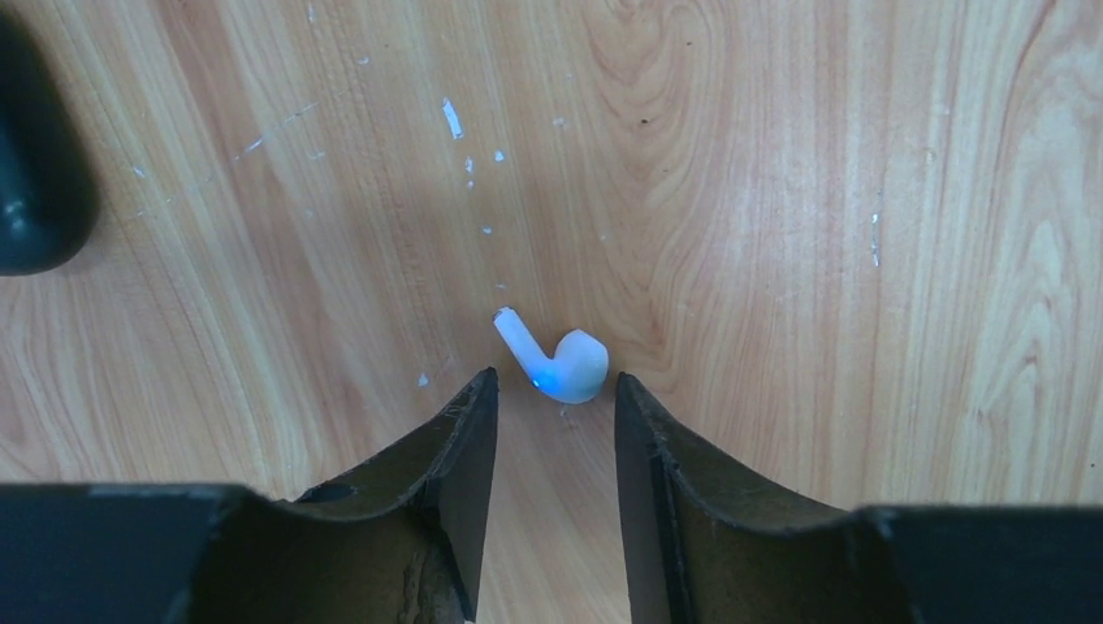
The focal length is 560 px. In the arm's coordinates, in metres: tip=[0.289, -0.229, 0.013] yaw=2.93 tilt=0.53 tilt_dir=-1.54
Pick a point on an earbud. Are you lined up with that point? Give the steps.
Earbud: pixel (569, 376)
Going straight down, the gripper lands at: (556, 383)
Gap right in the image ≈ 0.003 m
Gap up in the image ≈ 0.003 m
Image right, in the arm's axes = (cos(yaw), sin(yaw)) = (cos(2.93), sin(2.93)) = (-0.978, 0.210)
Image up, in the arm's axes = (-sin(yaw), cos(yaw)) = (-0.210, -0.978)
Move = gap right · image right + gap up · image up = 0.003 · (-0.978, 0.210) + 0.003 · (-0.210, -0.978) = (-0.004, -0.002) m
New position = tip + move = (0.289, -0.229) + (-0.004, -0.002) = (0.285, -0.231) m
Length of the move = √((-0.004)² + (-0.002)²) = 0.004 m
Lined up (within 0.02 m)? 0.004 < 0.02, so yes
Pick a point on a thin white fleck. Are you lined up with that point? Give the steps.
Thin white fleck: pixel (446, 107)
Going straight down, the gripper lands at: (556, 383)
Gap right in the image ≈ -0.027 m
Gap up in the image ≈ 0.068 m
Image right, in the arm's axes = (cos(yaw), sin(yaw)) = (cos(2.93), sin(2.93)) = (-0.978, 0.210)
Image up, in the arm's axes = (-sin(yaw), cos(yaw)) = (-0.210, -0.978)
Move = gap right · image right + gap up · image up = -0.027 · (-0.978, 0.210) + 0.068 · (-0.210, -0.978) = (0.012, -0.072) m
New position = tip + move = (0.289, -0.229) + (0.012, -0.072) = (0.301, -0.301) m
Length of the move = √(0.012² + (-0.072)²) = 0.073 m
Lined up (within 0.02 m)? 0.073 ≥ 0.02, so no
